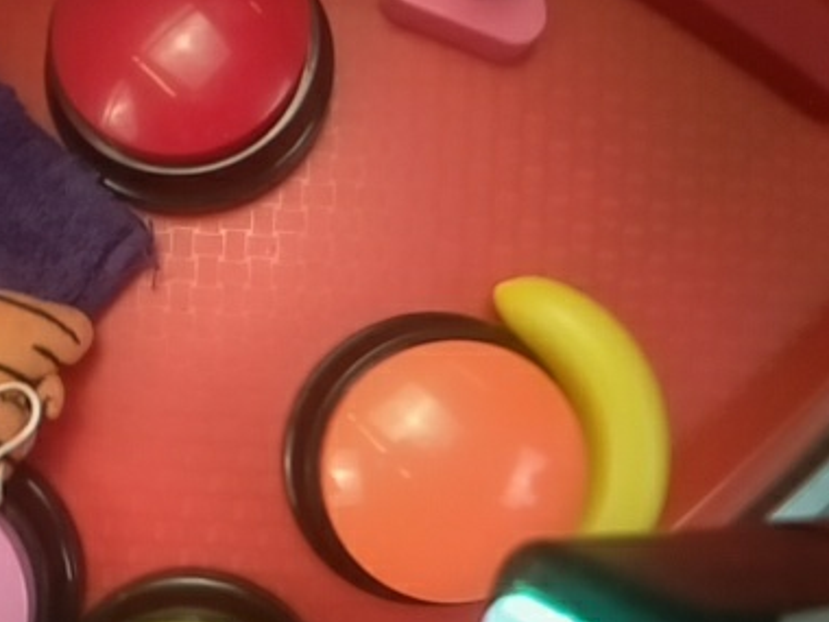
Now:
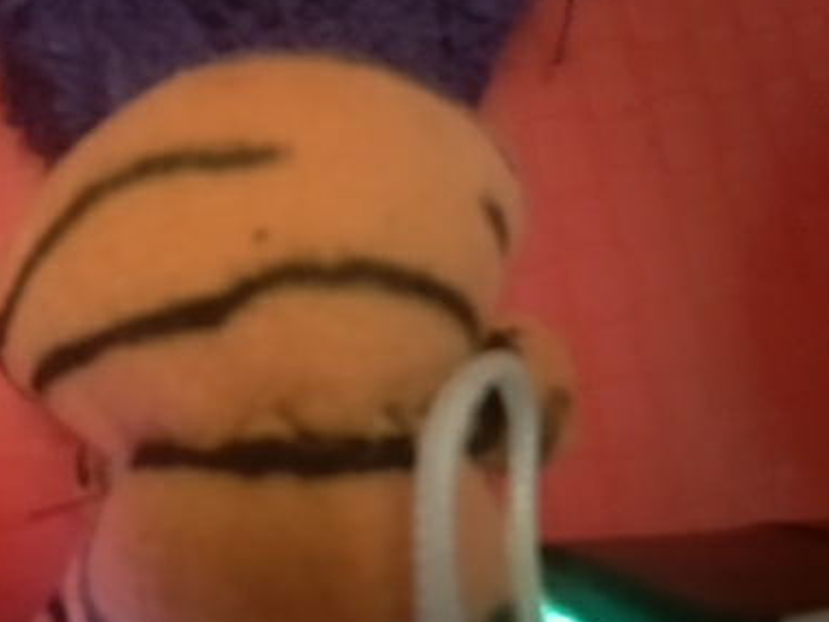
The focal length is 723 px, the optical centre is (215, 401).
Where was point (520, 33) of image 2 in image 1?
[150, 271]
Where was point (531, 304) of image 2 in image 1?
[122, 375]
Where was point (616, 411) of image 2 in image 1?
[144, 424]
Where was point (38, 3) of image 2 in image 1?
out of view
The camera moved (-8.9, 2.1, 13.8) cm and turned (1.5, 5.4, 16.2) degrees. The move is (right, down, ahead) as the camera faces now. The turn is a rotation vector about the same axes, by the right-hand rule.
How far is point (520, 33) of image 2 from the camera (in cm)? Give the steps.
Same point in image 1: (150, 271)
Lens distortion: too large to triangulate
Depth: about 8.7 cm
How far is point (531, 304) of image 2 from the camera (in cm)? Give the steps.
Same point in image 1: (122, 375)
Lens distortion: small
Without the rotation = (122, 375) rotated by (-1.5, -5.4, -16.2) degrees = (52, 431)
Parallax in x = 52 - 531 = -479 px
Pixels from centre = 52 - 215 = -163 px
Depth = (focal length * move right - pixels from centre * move ahead) / parallax = (723 * (-8.9) - (-163) * 13.8) / (-479) = (-6434.7 - (-2249.4)) / (-479) = -4185.3 / (-479) = 8.7 cm
